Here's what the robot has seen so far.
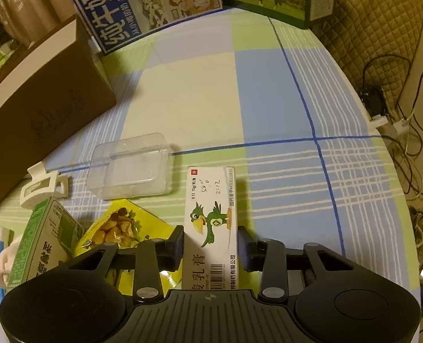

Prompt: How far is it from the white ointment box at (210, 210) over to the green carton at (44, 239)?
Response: approximately 15 centimetres

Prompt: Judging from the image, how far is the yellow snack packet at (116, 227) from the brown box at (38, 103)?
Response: approximately 19 centimetres

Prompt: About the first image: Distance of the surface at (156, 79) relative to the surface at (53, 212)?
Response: approximately 23 centimetres

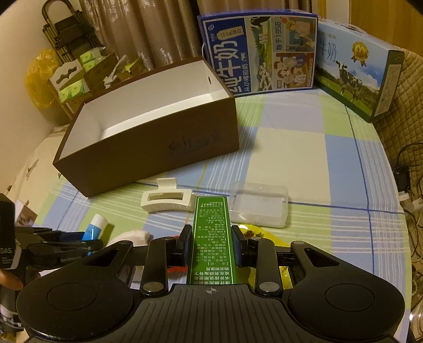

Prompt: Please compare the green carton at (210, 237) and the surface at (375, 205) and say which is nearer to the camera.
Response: the green carton at (210, 237)

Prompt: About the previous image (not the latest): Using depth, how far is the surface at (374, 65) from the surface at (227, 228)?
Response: approximately 69 centimetres

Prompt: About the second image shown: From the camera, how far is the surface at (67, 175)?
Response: approximately 30 centimetres

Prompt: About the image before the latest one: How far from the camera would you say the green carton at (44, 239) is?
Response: approximately 14 centimetres

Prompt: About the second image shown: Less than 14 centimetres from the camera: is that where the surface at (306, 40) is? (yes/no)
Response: no

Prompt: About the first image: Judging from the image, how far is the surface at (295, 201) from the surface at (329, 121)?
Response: approximately 10 centimetres

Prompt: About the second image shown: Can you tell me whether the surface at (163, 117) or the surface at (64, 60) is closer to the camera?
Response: the surface at (163, 117)

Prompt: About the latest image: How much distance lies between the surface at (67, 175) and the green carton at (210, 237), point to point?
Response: approximately 33 centimetres

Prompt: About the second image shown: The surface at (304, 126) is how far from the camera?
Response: approximately 38 centimetres

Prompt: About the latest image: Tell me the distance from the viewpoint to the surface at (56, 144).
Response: approximately 112 centimetres

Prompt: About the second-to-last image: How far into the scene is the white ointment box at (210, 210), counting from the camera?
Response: approximately 14 centimetres

